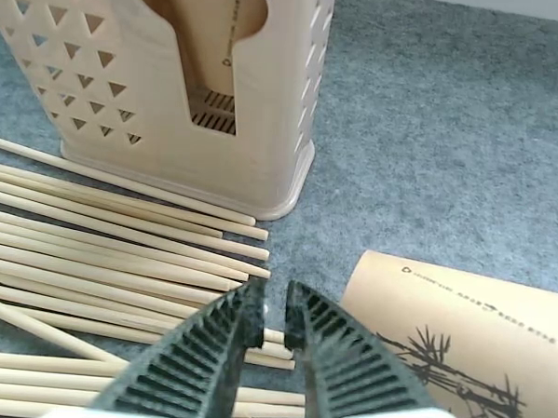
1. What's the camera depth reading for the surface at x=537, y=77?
approx. 32.1 cm
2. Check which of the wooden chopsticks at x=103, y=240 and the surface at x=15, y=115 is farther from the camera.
the surface at x=15, y=115
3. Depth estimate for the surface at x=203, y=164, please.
approx. 21.0 cm
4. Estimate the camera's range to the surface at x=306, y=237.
approx. 22.3 cm
